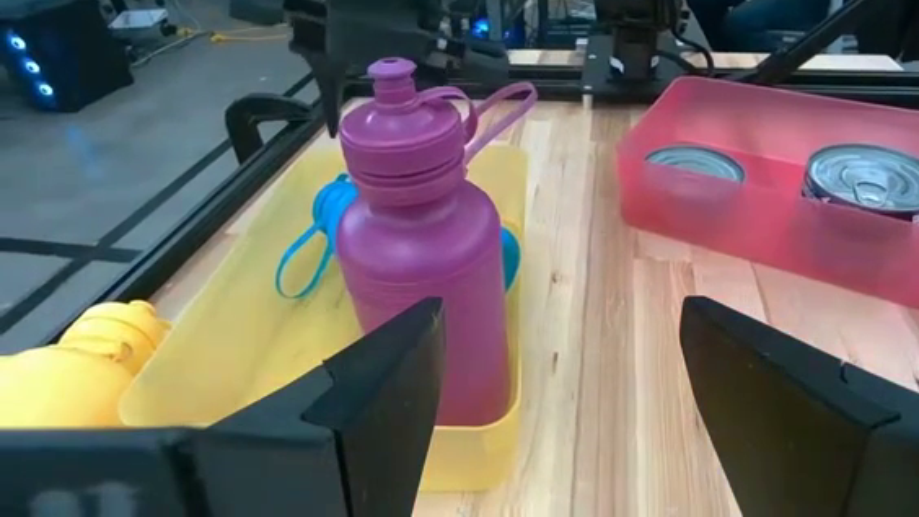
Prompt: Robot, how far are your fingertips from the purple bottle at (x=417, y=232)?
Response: 4.6 in

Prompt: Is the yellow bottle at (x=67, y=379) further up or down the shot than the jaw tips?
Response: down

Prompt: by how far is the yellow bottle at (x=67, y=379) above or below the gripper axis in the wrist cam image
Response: down: 4.1 in

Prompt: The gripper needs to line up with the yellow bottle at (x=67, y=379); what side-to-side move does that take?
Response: left: 9.4 in

